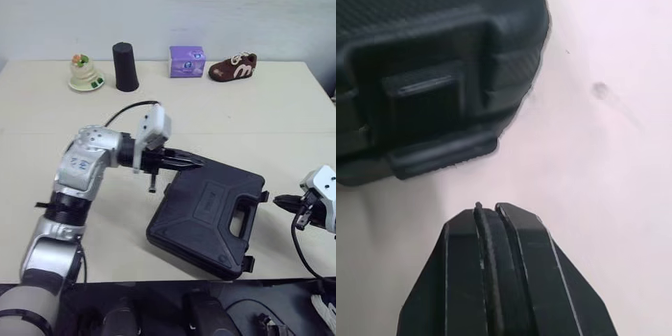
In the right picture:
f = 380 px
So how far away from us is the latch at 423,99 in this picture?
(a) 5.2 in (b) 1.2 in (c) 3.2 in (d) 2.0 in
(c)
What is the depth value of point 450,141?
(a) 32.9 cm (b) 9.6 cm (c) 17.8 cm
(b)
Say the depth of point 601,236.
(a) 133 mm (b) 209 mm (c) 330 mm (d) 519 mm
(a)
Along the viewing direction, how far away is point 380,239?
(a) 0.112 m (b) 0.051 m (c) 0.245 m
(a)
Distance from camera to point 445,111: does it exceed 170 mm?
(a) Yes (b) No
(b)
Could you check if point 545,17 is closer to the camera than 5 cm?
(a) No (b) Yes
(a)
